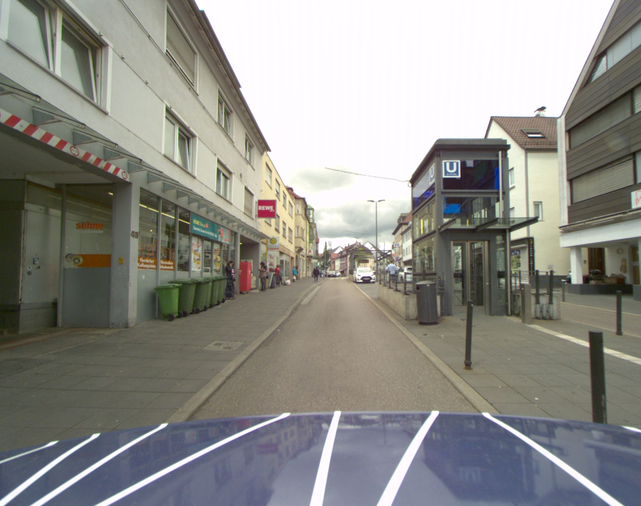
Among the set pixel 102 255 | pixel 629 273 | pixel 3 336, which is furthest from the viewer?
pixel 629 273

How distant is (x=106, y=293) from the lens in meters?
6.87

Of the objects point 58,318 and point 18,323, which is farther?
point 58,318

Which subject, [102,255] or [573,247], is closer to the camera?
[102,255]

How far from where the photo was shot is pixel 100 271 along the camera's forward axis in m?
6.97

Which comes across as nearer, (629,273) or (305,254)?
(629,273)

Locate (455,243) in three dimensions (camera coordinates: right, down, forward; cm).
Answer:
(374, -25, 775)

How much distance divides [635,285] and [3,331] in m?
23.9

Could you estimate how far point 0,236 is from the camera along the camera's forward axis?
646cm

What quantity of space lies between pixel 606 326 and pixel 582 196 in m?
10.5

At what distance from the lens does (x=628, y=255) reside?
14051 millimetres

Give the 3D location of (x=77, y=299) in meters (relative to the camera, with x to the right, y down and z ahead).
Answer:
(-5.56, 1.08, 6.96)

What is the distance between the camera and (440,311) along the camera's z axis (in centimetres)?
756

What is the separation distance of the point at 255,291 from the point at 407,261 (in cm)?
4309

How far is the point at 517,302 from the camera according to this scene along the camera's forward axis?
24.0 feet

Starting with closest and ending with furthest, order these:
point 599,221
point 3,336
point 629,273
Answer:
point 3,336 < point 599,221 < point 629,273

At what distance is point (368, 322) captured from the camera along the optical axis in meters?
8.17

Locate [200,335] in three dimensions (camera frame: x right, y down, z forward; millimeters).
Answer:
(-2829, 1959, 6957)

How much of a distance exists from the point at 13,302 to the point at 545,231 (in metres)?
24.3

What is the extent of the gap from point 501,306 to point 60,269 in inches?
440

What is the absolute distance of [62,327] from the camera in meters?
6.92

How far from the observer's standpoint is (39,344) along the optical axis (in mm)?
6168

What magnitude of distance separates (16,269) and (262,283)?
11.0 m
